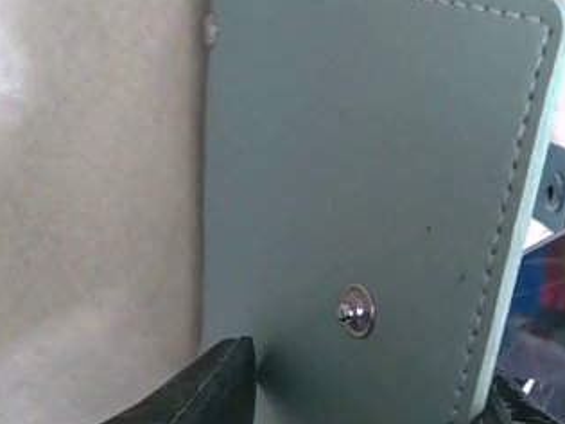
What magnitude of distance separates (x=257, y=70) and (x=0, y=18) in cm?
4.3

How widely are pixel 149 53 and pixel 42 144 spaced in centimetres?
2.7

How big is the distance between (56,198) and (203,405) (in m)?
0.061

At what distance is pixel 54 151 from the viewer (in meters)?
0.150

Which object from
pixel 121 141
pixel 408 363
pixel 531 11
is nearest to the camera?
pixel 531 11

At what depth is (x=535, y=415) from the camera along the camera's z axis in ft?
0.324

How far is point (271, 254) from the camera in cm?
14.3

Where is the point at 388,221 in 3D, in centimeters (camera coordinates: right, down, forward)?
(1.6, 0.2, 11.5)

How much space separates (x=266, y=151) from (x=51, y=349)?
61 millimetres

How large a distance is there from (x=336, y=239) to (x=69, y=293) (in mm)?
61

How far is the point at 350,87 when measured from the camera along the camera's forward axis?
119mm

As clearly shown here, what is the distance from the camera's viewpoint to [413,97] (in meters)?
0.108

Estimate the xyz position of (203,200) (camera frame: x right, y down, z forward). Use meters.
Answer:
(-0.016, -0.002, 0.172)

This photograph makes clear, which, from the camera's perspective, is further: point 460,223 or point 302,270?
point 302,270

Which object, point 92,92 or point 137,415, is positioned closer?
point 137,415

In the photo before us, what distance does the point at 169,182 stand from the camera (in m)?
0.166

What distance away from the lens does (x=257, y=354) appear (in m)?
0.153

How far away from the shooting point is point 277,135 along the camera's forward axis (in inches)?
5.45

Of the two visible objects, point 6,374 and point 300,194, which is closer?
point 300,194

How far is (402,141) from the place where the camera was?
0.364 feet

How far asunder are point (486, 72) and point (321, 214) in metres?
0.041

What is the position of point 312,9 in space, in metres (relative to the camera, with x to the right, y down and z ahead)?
(0.005, -0.033, 0.126)

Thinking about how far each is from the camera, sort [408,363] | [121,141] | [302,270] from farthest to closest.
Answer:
1. [121,141]
2. [302,270]
3. [408,363]
